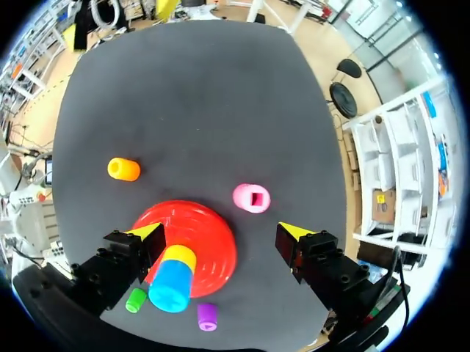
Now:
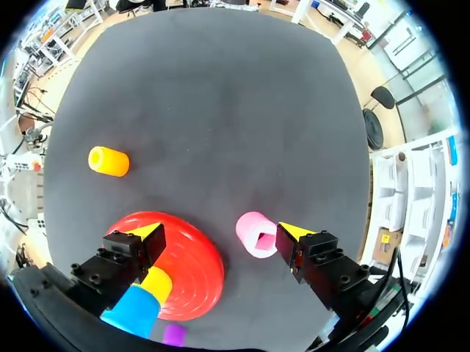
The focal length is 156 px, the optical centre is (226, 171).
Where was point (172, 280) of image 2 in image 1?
[195, 252]
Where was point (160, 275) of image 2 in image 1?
[184, 249]
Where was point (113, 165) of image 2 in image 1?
[128, 171]
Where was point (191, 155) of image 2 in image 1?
[188, 151]
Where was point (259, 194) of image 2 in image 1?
[246, 169]
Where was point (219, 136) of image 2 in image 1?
[206, 132]
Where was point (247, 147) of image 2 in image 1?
[229, 136]
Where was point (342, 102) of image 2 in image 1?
[301, 84]
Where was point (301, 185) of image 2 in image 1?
[277, 156]
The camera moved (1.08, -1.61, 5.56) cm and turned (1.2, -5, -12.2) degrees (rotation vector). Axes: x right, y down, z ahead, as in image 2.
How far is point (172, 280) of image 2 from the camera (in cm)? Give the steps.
In image 1: (195, 252)
Lens distortion: too large to triangulate
Estimated depth ≈ 13.9 cm
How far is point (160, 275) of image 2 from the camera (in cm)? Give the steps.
In image 1: (184, 249)
Lens distortion: too large to triangulate
Estimated depth ≈ 13.1 cm
